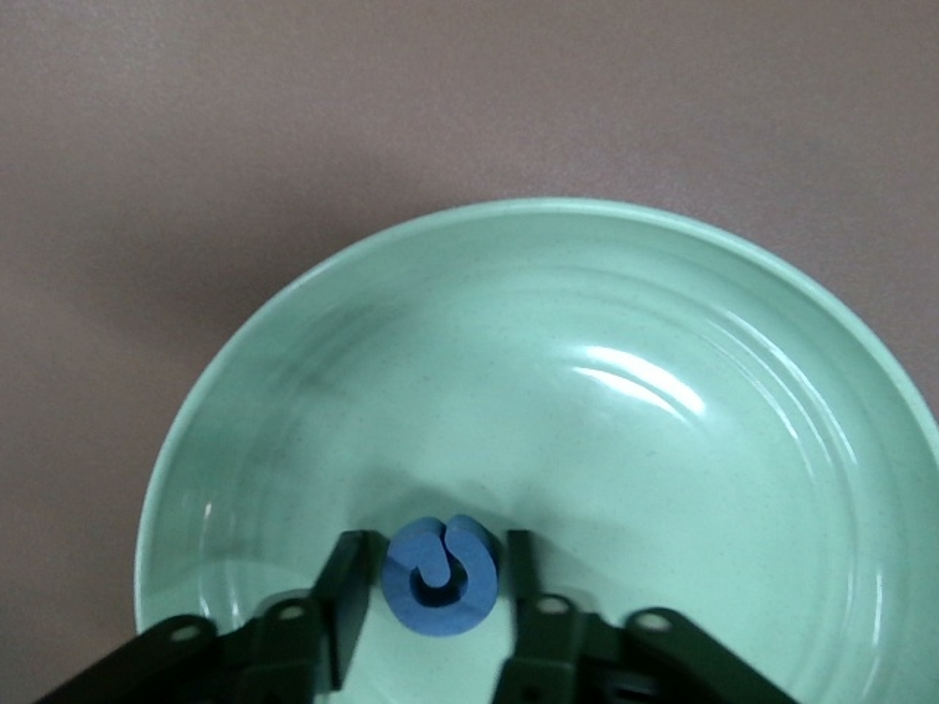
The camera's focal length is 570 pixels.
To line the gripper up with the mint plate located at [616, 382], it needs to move 5 cm to the right.
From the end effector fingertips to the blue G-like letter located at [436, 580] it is 2 cm.
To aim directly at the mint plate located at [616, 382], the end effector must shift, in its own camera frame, up.
